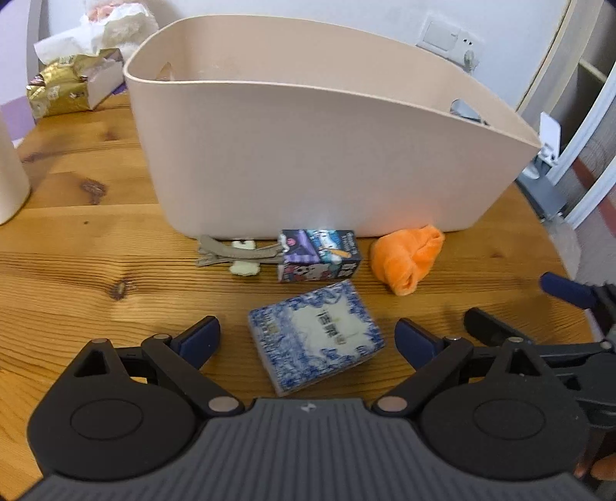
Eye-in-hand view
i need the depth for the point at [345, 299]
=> It's roughly 15.9cm from the lens.
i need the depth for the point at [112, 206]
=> It's roughly 18.8cm from the lens.
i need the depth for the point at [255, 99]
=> It's roughly 9.8cm from the lens.
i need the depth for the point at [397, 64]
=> It's roughly 26.8cm from the lens.
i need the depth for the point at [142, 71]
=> It's roughly 11.9cm from the lens.
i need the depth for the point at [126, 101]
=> It's roughly 28.3cm from the lens.
